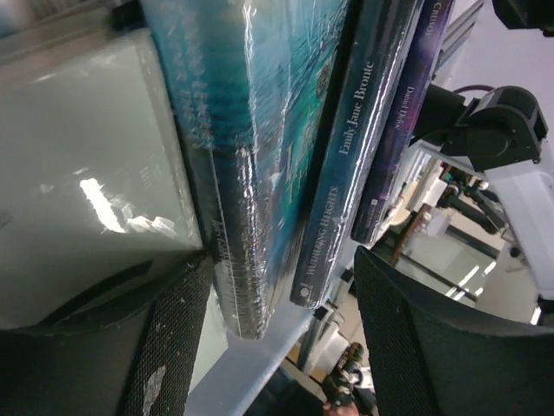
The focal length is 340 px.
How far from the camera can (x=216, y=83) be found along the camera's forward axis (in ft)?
0.254

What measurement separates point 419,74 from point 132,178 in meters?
0.168

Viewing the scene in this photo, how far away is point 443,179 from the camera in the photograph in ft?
4.577

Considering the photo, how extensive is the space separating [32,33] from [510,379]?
10.6 cm

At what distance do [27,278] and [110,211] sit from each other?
0.073 ft

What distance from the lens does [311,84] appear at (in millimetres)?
117

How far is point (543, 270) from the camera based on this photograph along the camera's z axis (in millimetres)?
395

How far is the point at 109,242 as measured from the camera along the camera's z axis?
8.8cm

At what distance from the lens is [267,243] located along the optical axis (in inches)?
5.64

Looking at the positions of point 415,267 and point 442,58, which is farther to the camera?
point 415,267

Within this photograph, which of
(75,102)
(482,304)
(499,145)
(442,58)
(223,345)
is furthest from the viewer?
(482,304)

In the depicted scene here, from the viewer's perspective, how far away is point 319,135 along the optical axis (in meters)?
0.154

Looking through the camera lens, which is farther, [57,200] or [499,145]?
[499,145]

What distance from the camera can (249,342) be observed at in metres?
0.409

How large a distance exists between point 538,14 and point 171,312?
1.022 ft

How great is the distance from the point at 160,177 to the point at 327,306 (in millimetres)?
740

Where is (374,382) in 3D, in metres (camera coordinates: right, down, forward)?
(0.033, 0.059, 0.113)

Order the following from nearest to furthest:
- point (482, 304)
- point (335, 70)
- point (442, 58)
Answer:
1. point (335, 70)
2. point (442, 58)
3. point (482, 304)

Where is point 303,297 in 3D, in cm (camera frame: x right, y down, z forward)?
(1.6, 5.1, 19.6)

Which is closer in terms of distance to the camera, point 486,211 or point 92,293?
point 92,293

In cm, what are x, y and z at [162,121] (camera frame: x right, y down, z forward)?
(-2.7, -2.0, 8.1)

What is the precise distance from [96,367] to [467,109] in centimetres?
41.4

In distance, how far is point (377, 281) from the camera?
107 millimetres
